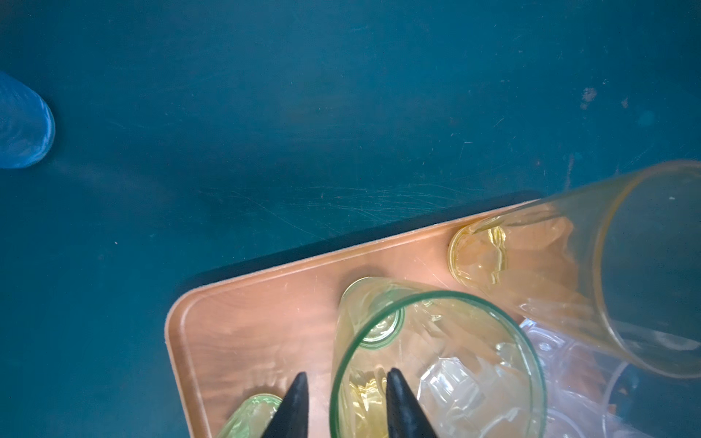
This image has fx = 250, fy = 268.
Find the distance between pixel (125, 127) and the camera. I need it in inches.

Estimated at 8.2 inches.

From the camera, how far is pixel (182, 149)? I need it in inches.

About 8.4 inches from the camera.

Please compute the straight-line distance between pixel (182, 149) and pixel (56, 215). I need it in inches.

Around 4.5 inches.

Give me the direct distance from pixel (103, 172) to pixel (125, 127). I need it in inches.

Around 1.6 inches.

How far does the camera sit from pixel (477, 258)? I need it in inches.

I'd say 9.4 inches.

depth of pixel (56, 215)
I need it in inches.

The camera is 8.1 inches from pixel (56, 215).

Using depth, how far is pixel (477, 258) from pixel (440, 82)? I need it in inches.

My estimate is 6.4 inches.

